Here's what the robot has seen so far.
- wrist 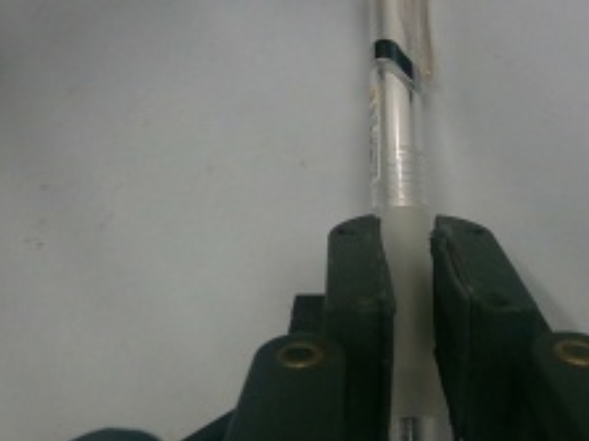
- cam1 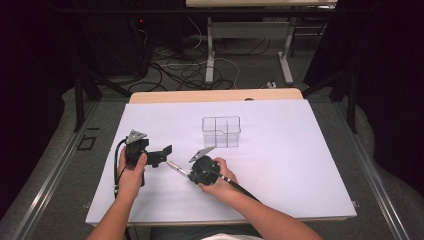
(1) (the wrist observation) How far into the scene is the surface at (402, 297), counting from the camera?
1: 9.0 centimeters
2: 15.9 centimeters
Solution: 1
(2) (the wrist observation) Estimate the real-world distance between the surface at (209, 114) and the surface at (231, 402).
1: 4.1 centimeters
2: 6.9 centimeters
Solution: 2
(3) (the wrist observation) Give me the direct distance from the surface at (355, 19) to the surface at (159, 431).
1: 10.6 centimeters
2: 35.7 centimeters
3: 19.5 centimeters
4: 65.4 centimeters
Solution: 1
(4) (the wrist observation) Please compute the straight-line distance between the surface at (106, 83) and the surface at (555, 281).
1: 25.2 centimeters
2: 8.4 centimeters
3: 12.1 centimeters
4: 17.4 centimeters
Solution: 3
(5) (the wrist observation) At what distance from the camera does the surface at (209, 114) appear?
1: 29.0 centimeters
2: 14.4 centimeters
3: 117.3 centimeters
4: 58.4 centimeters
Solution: 2
